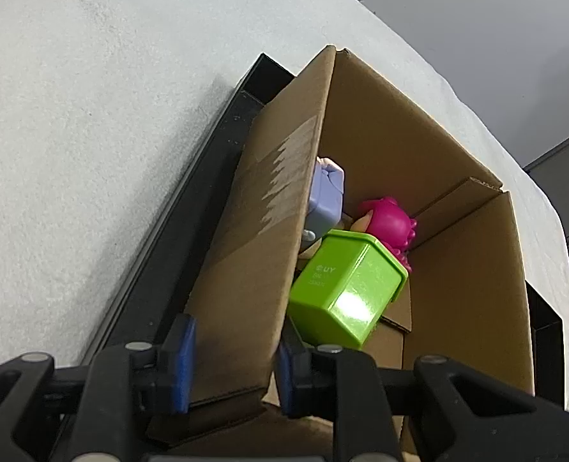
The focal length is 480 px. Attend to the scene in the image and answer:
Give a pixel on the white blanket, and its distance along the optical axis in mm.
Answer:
[36, 76], 233 mm

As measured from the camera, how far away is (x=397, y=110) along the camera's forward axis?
253 mm

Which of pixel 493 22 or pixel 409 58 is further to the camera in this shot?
pixel 493 22

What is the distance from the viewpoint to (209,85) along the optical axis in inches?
12.65

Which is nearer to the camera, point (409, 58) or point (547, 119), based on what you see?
point (409, 58)

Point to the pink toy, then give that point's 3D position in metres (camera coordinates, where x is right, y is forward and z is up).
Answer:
(387,226), at (0.062, 0.282, 0.003)

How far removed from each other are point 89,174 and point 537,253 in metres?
0.57

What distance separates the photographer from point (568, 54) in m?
1.33

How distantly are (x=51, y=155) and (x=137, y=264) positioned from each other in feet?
0.24

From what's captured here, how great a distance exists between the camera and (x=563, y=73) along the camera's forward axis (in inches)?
54.63

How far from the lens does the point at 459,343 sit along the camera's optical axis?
259mm

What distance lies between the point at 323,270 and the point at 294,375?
131mm

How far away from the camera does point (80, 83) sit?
0.25 metres

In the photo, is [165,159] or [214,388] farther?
[165,159]

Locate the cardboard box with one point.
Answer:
[368, 146]

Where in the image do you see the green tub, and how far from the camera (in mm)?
(346, 290), 223 mm

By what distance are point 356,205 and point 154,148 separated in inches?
5.26

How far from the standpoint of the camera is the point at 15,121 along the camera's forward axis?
21.3 cm

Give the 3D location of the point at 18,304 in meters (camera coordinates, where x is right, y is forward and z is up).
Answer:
(-0.112, 0.178, -0.032)

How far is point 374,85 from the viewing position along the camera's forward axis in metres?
0.24

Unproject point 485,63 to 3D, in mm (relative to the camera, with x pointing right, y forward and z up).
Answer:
(701, 1464, 566)
